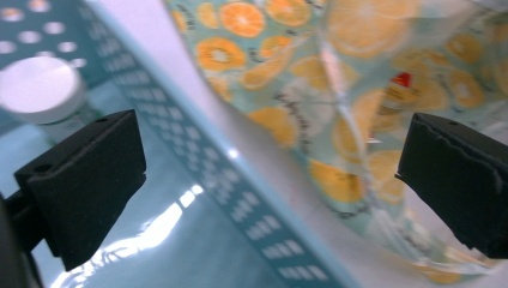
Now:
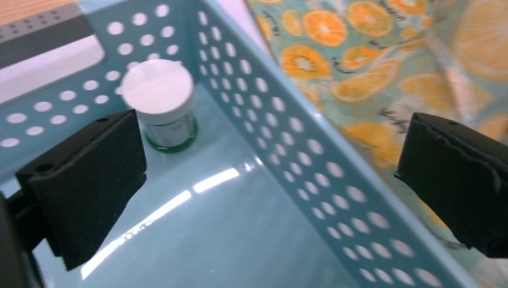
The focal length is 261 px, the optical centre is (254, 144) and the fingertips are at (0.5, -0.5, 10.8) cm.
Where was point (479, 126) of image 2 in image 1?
[355, 102]
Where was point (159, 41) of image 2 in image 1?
[46, 38]
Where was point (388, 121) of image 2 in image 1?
[281, 104]
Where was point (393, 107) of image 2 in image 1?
[285, 90]
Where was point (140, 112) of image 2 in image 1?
[19, 111]
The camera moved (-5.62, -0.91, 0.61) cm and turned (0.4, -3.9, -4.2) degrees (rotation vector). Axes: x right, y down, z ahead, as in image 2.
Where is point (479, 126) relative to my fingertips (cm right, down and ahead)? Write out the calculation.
Match in image 1: (355, 102)
Lens distortion: small
Corrected for the turn = (355, 102) rotated by (-0.4, 3.9, 4.2) degrees = (379, 111)
Disparity in x = 379 - 479 = -100 px
Pixels from centre = 379 - 254 = 125 px
Depth = (focal length * move right - pixels from centre * move ahead) / disparity = (261 * (-5.62) - 125 * 0.61) / (-100) = (-1466.82 - 76.25) / (-100) = -1543.07 / (-100) = 15.4 cm
Right of the camera ≈ 13.5 cm
Down from the camera ≈ -1.1 cm
Offset = (right, down, depth) - fingertips = (13.5, -1.1, 15.4) - (0.5, -0.5, 10.8) = (13.0, -0.6, 4.6) cm
Between the fingers? no
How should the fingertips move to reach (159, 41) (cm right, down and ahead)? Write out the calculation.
Match in image 1: (46, 38)
Lens distortion: small
Corrected for the turn = (46, 38) rotated by (-0.4, 3.9, 4.2) degrees = (82, 32)
Disparity in x = 82 - 159 = -77 px
Pixels from centre = 82 - 254 = -172 px
Depth = (focal length * move right - pixels from centre * move ahead) / disparity = (261 * (-5.62) - (-172) * 0.61) / (-77) = (-1466.82 - (-104.92)) / (-77) = -1361.9 / (-77) = 17.7 cm
Right of the camera = (x - centre x) * depth / focal length = (159 - 254) * 17.7 / 261 = -6.4 cm
Down from the camera = (y - centre y) * depth / focal length = (41 - 144) * 17.7 / 261 = -7.0 cm
Offset = (right, down, depth) - fingertips = (-6.4, -7.0, 17.7) - (0.5, -0.5, 10.8) = (-6.9, -6.5, 6.9) cm
Between the fingers? no
